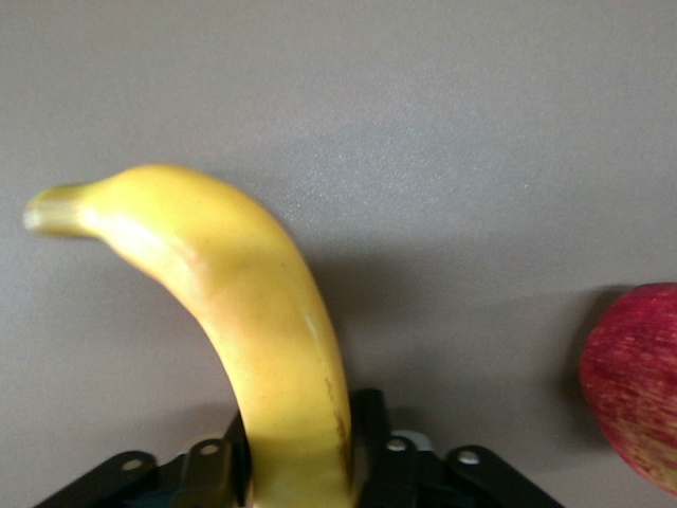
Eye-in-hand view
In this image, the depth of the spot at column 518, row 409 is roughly 15.5 cm.
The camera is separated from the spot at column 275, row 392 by 12.1 cm.
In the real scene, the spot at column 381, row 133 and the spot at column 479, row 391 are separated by 10.2 cm, point to point.
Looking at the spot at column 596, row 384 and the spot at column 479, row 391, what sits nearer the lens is the spot at column 596, row 384.
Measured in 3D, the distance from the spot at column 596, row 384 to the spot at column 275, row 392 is 10.3 cm.
